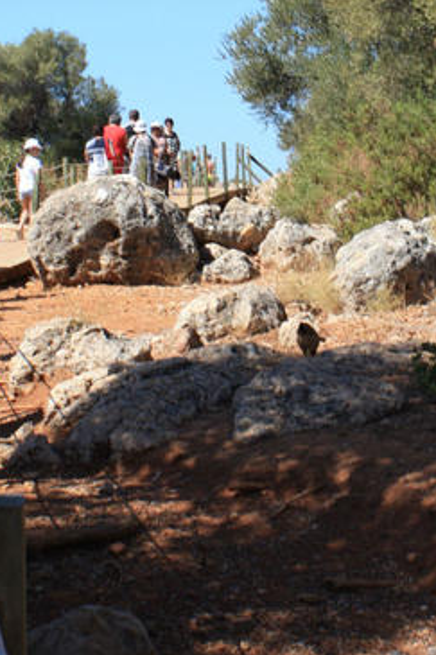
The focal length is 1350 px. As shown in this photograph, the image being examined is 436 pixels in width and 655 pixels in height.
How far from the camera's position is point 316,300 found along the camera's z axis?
1360cm

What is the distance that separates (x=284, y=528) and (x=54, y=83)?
166ft

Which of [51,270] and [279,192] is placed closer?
[51,270]

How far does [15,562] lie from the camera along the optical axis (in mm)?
1810

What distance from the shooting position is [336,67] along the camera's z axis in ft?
127

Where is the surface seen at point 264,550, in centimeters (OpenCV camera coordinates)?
(23, 107, 677)

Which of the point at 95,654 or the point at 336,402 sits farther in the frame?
the point at 336,402

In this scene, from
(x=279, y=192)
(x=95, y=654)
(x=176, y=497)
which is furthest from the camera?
(x=279, y=192)

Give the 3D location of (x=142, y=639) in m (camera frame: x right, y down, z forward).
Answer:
(-0.27, 1.10, 5.00)

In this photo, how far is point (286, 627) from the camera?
604cm

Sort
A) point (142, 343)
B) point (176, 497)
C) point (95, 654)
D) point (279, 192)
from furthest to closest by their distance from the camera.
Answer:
1. point (279, 192)
2. point (142, 343)
3. point (176, 497)
4. point (95, 654)

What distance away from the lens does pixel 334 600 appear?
20.5ft

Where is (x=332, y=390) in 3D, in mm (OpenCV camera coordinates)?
(691, 371, 8203)

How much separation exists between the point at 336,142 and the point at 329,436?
15045mm

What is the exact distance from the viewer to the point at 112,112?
5709 centimetres

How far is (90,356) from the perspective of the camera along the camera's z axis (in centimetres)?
1075

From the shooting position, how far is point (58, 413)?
9.29 metres

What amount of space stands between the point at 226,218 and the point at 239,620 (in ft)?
55.5

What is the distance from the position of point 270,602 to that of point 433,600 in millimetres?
732

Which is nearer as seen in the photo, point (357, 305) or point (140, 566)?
point (140, 566)

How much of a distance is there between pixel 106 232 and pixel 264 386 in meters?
10.5

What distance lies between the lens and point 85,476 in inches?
326

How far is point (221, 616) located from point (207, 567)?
0.49m
